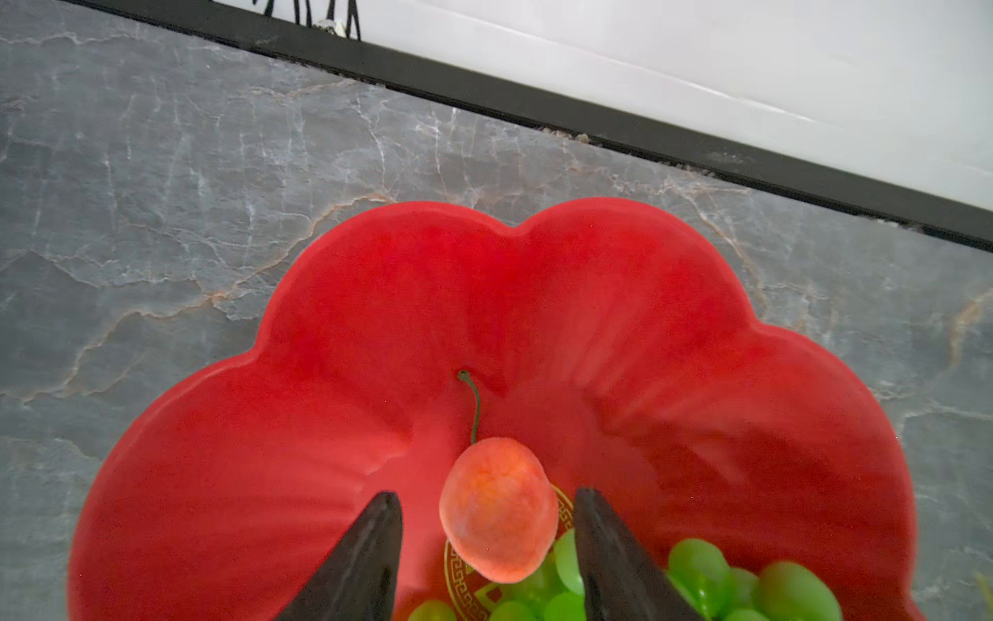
Q1. When the grapes is moved to the bowl located at [376, 300], does it go right or left in the photo?
A1. left

Q2. Looking at this image, if the gripper moves 20 mm forward, will the fingertips stop short of the bowl located at [376, 300]? (yes/no)
A2. yes

Q3. Which way, up or down in the image, would the bowl located at [376, 300] have to slide to end up at the grapes?
A3. down

